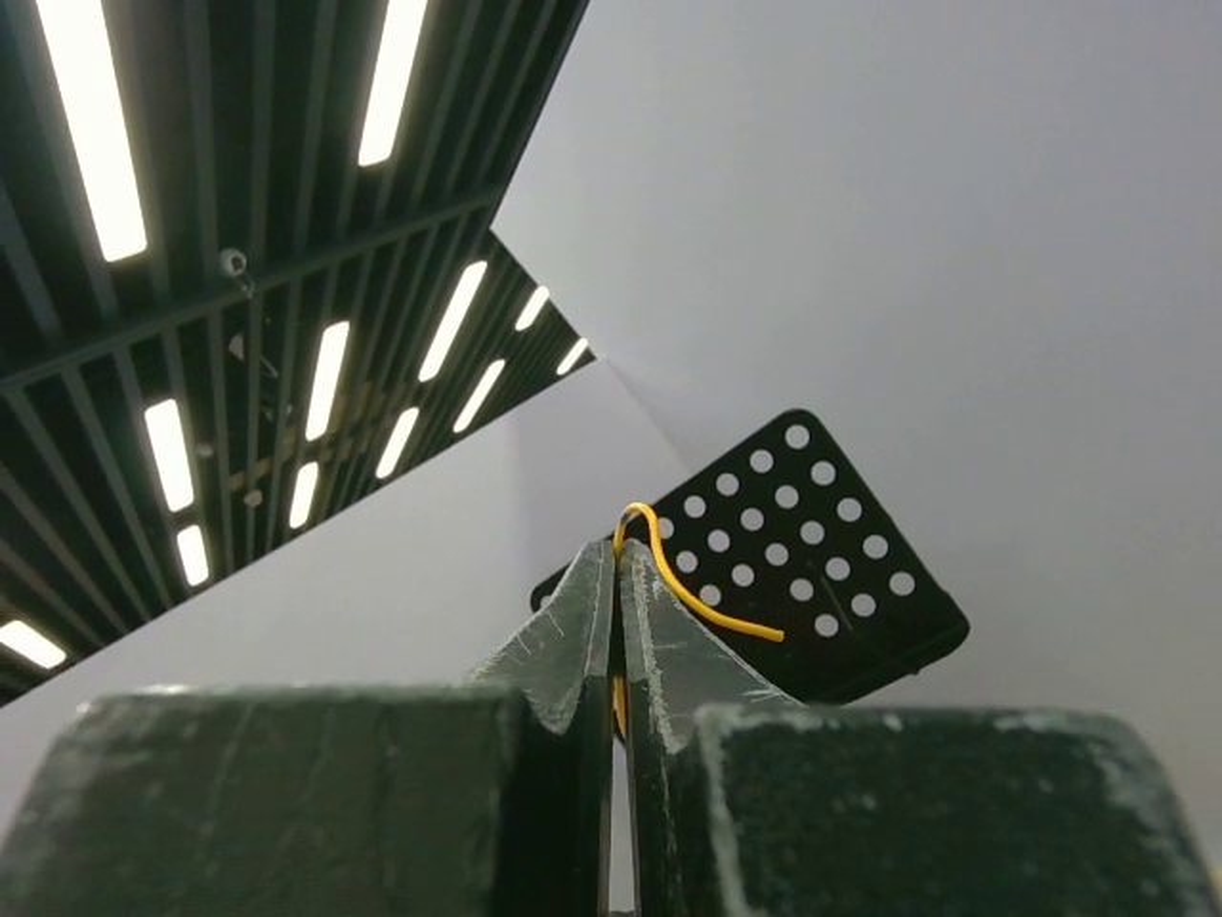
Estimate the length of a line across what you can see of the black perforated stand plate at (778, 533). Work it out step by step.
Actual size ≈ 27.1 cm
Opposite edges: (717, 461), (883, 685)
Size in pixels = √((883 − 717)² + (685 − 461)²) = 279 px
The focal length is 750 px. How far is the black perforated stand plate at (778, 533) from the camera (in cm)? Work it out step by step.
Distance = focal length × actual size / size in pixels = 750 × 27.1 / 279 = 72.8 cm
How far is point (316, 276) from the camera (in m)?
3.31
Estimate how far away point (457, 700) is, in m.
0.04
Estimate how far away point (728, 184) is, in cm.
86.9
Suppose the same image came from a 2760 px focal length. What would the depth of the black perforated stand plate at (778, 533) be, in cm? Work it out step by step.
Distance = focal length × actual size / size in pixels = 2760 × 27.1 / 279 = 268.1 cm
